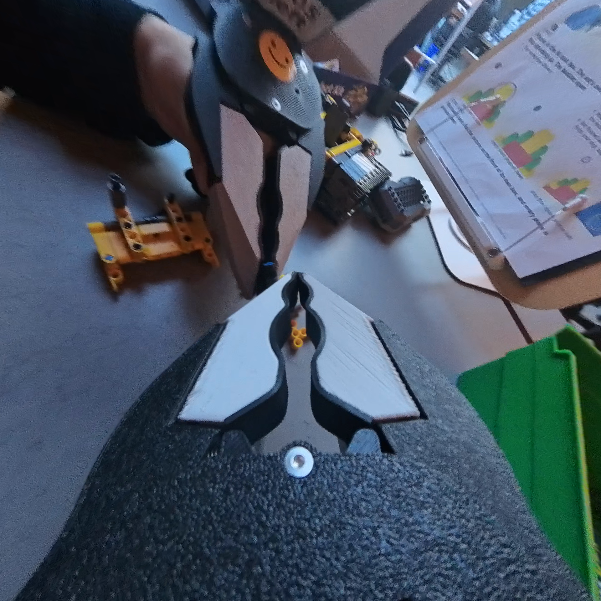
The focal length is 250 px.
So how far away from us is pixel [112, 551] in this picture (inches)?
about 1.6 inches
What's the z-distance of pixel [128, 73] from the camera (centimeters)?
about 17.4 centimeters
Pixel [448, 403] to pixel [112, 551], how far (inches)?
about 3.0 inches
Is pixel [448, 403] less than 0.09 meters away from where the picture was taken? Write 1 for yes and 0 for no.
1
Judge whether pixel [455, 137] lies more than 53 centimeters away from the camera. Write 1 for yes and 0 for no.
0
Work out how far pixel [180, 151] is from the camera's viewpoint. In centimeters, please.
about 25.5 centimeters
